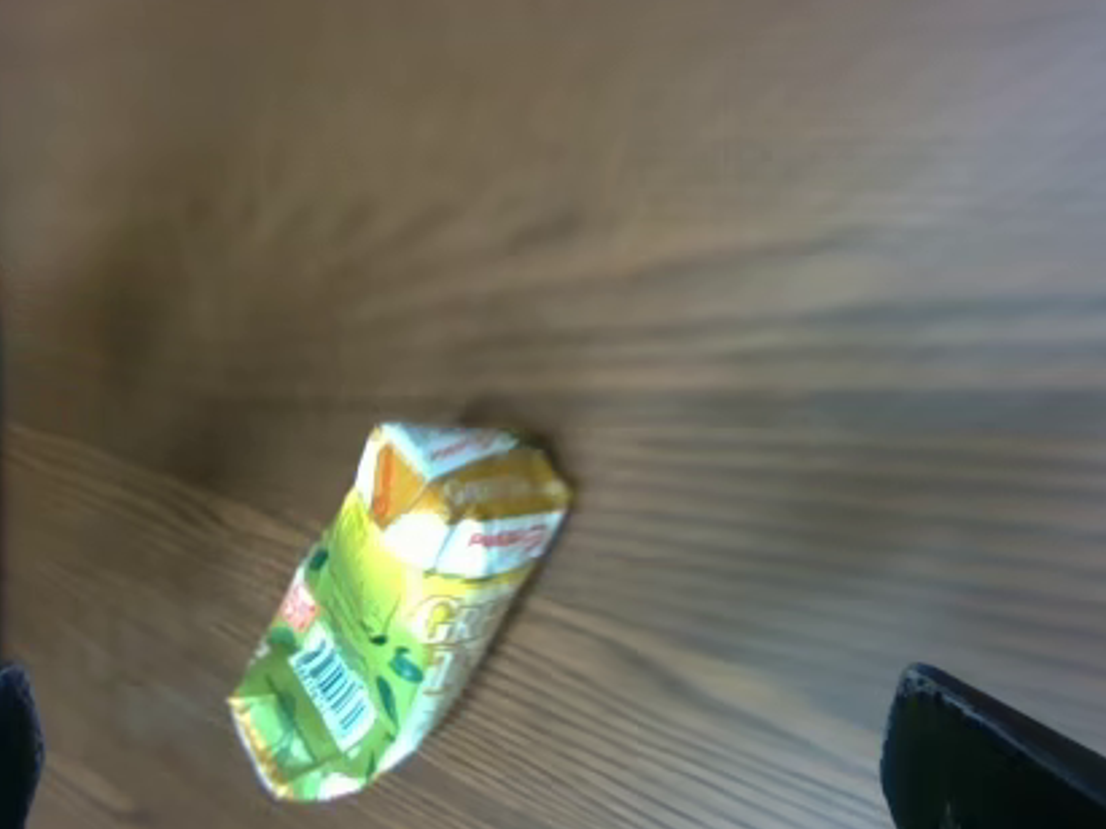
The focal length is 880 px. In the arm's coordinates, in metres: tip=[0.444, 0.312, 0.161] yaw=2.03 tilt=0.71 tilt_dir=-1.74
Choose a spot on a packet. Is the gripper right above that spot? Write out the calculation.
Packet: pixel (421, 561)
Where the gripper would land: (813, 509)
Gap right in the image ≈ -0.091 m
Gap up in the image ≈ -0.017 m
Image right, in the arm's axes = (cos(yaw), sin(yaw)) = (cos(2.03), sin(2.03)) = (-0.443, 0.896)
Image up, in the arm's axes = (-sin(yaw), cos(yaw)) = (-0.896, -0.443)
Move = gap right × image right + gap up × image up = -0.091 × (-0.443, 0.896) + (-0.017) × (-0.896, -0.443) = (0.056, -0.074) m
Target = tip + move = (0.444, 0.312) + (0.056, -0.074) = (0.500, 0.238) m
Distance to move = √(0.056² + (-0.074)²) = 0.093 m
Lined up (within 0.02 m)? 0.093 ≥ 0.02, so no
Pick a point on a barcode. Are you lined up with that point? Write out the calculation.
Barcode: pixel (332, 682)
Where the gripper would land: (813, 509)
Gap right in the image ≈ -0.130 m
Gap up in the image ≈ -0.061 m
Image right, in the arm's axes = (cos(yaw), sin(yaw)) = (cos(2.03), sin(2.03)) = (-0.443, 0.896)
Image up, in the arm's axes = (-sin(yaw), cos(yaw)) = (-0.896, -0.443)
Move = gap right × image right + gap up × image up = -0.130 × (-0.443, 0.896) + (-0.061) × (-0.896, -0.443) = (0.112, -0.089) m
Target = tip + move = (0.444, 0.312) + (0.112, -0.089) = (0.556, 0.223) m
Distance to move = √(0.112² + (-0.089)²) = 0.143 m
Lined up (within 0.02 m)? 0.143 ≥ 0.02, so no
